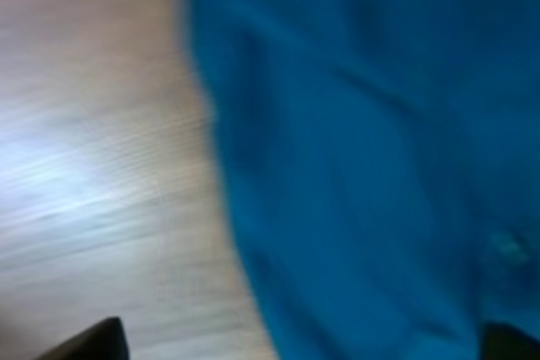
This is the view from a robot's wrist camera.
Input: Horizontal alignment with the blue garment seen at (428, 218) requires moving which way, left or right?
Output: right
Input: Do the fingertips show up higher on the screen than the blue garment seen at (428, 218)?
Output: no
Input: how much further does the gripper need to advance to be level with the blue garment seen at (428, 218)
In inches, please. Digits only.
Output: 4.3
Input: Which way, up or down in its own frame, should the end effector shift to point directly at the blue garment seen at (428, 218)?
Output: down
